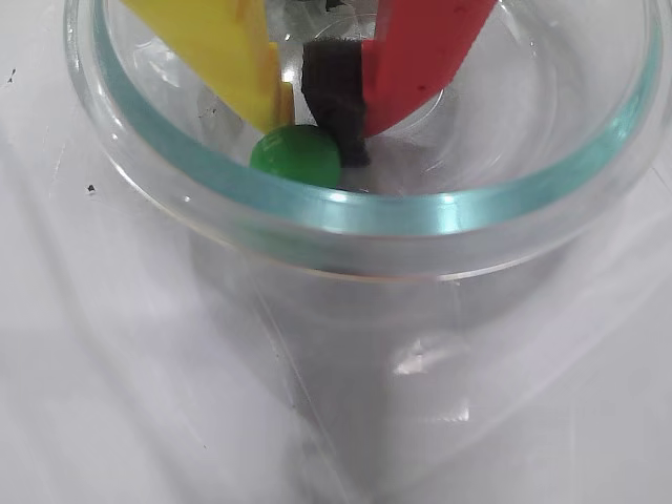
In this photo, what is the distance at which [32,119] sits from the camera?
120 millimetres

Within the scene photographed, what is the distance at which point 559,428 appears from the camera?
0.351 ft

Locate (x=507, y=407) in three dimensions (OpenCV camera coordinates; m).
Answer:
(0.075, 0.066, 0.108)

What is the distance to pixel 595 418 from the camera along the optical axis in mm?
107

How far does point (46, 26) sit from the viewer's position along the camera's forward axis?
0.124 metres

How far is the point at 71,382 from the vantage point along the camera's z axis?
0.110 m

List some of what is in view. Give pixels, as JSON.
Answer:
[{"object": "green medicine ball", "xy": [296, 155]}]

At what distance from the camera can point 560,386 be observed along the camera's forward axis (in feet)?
0.358

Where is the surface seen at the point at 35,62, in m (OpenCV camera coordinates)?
(-0.145, -0.094, 0.122)

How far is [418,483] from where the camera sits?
10.6 centimetres

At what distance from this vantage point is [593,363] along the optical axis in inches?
4.33

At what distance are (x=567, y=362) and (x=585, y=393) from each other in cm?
1.4
